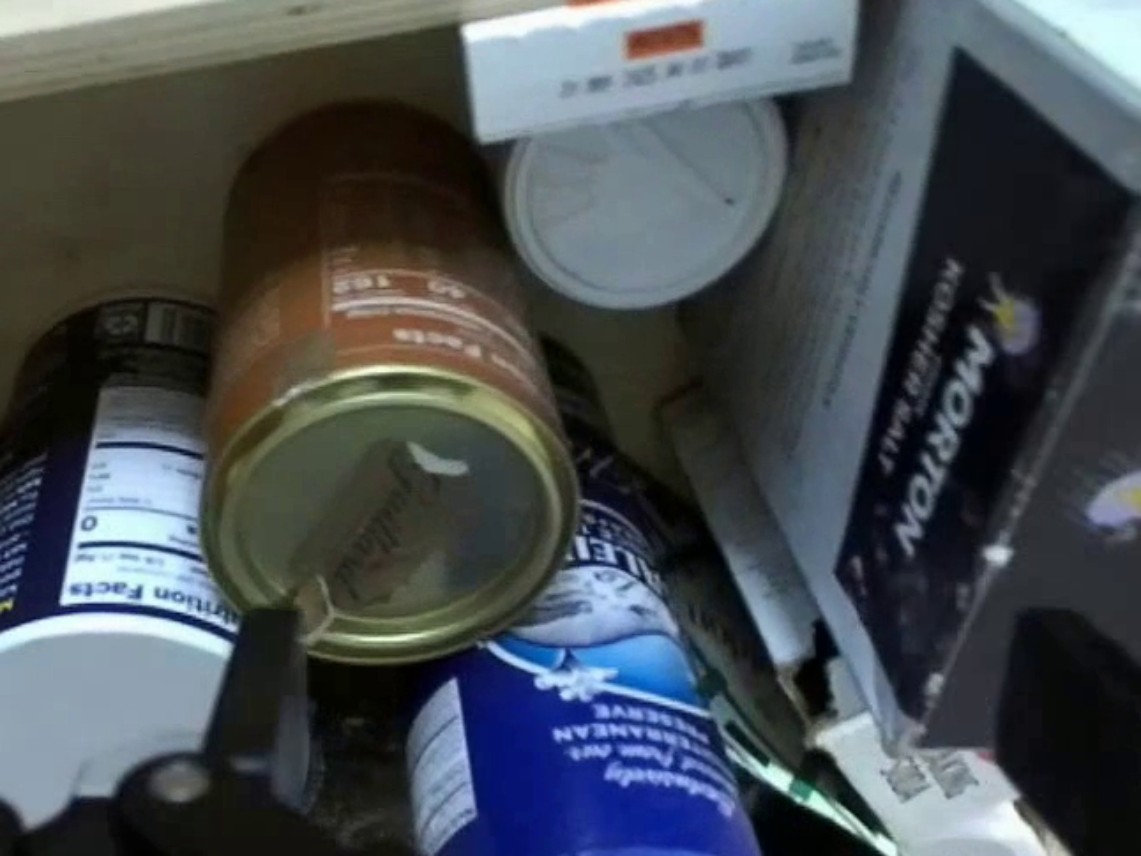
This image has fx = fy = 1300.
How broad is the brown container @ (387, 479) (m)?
0.068 meters

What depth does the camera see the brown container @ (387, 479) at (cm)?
25.7 centimeters

